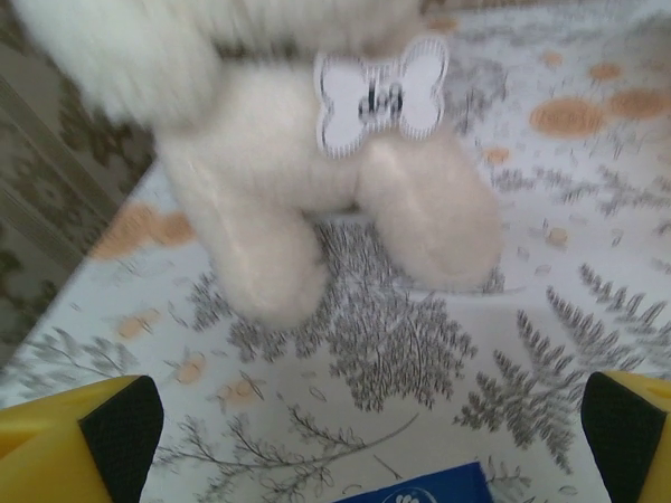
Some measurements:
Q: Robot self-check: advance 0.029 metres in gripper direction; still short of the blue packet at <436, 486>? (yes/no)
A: no
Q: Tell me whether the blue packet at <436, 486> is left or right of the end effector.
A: right
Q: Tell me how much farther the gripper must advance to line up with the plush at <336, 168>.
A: around 0.089 metres
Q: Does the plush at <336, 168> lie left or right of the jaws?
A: left
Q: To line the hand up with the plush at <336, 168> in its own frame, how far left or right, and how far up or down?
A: 0.012 metres to the left, 0.023 metres up
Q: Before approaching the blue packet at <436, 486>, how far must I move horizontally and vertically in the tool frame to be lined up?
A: 0.020 metres to the right, 0.049 metres down
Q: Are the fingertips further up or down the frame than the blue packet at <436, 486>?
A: up
